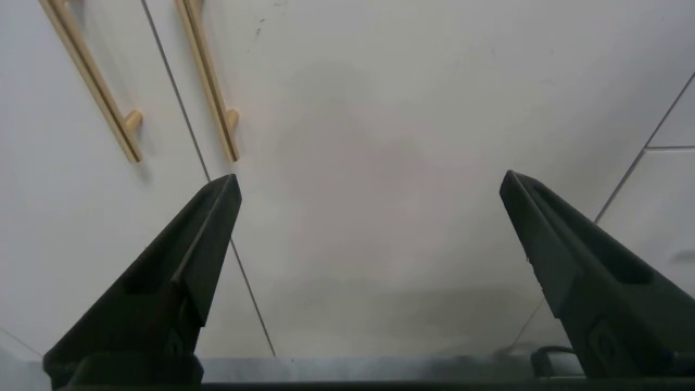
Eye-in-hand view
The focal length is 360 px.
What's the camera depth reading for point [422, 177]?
12.2 in from the camera.
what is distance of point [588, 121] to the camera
It's about 10.7 in away.
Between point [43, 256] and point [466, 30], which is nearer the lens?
Point [466, 30] is closer.
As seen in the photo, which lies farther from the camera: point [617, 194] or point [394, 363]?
Point [394, 363], by depth.
